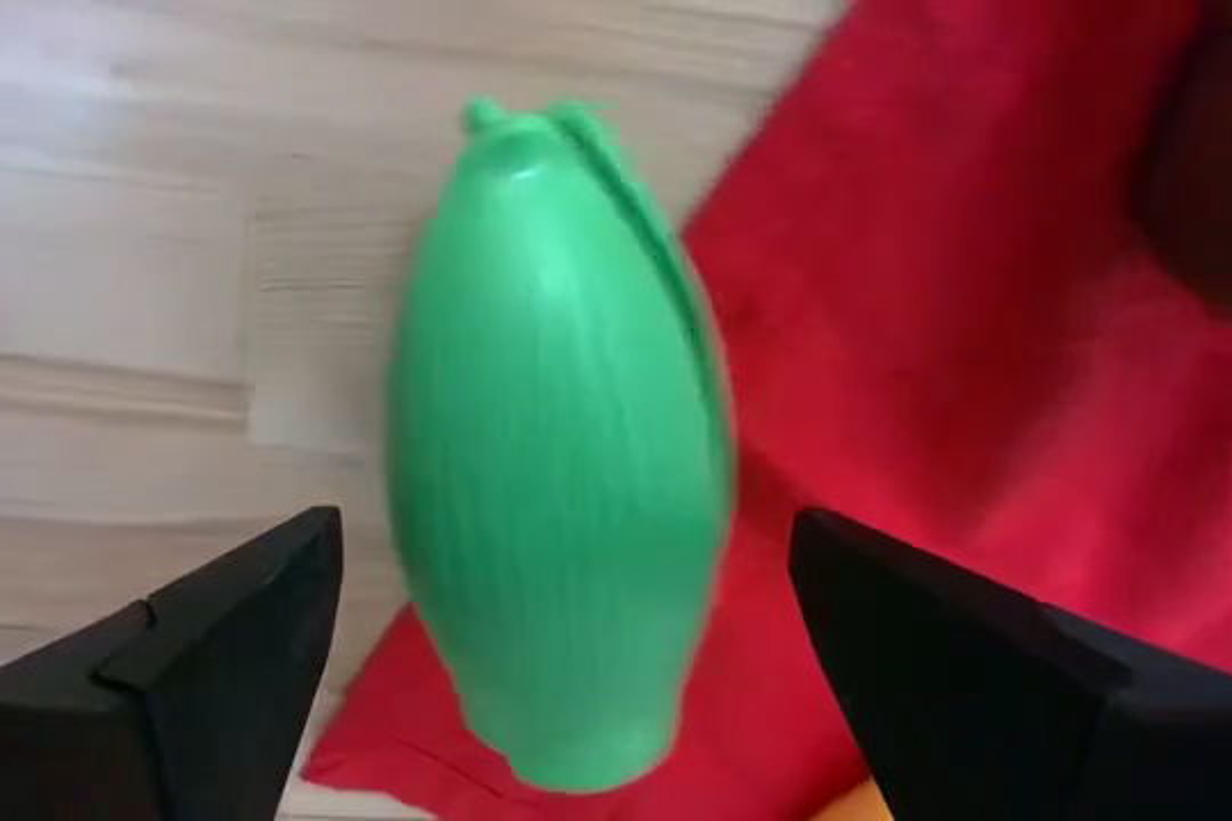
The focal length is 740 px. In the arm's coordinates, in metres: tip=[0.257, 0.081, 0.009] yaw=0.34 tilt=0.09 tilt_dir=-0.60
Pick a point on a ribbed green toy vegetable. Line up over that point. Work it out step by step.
Ribbed green toy vegetable: pixel (560, 425)
Where the gripper would land: (584, 545)
Error right in the image ~ -0.005 m
Error up in the image ~ 0.027 m
Image right, in the arm's axes = (cos(yaw), sin(yaw)) = (cos(0.34), sin(0.34)) = (0.943, 0.333)
Image up, in the arm's axes = (-sin(yaw), cos(yaw)) = (-0.333, 0.943)
Move = error right * image right + error up * image up = -0.005 * (0.943, 0.333) + 0.027 * (-0.333, 0.943) = (-0.014, 0.024) m
Target = tip + move = (0.257, 0.081) + (-0.014, 0.024) = (0.243, 0.105) m
Length of the move = sqrt((-0.014)**2 + 0.024**2) = 0.028 m
Lined up already (within 0.02 m)? 0.028 >= 0.02, so no
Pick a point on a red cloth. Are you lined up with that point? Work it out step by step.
Red cloth: pixel (984, 375)
Where the gripper would land: (584, 545)
Error right in the image ~ 0.072 m
Error up in the image ~ 0.017 m
Image right, in the arm's axes = (cos(yaw), sin(yaw)) = (cos(0.34), sin(0.34)) = (0.943, 0.333)
Image up, in the arm's axes = (-sin(yaw), cos(yaw)) = (-0.333, 0.943)
Move = error right * image right + error up * image up = 0.072 * (0.943, 0.333) + 0.017 * (-0.333, 0.943) = (0.062, 0.040) m
Target = tip + move = (0.257, 0.081) + (0.062, 0.040) = (0.319, 0.121) m
Length of the move = sqrt(0.062**2 + 0.040**2) = 0.074 m
Lined up (within 0.02 m)? 0.074 >= 0.02, so no
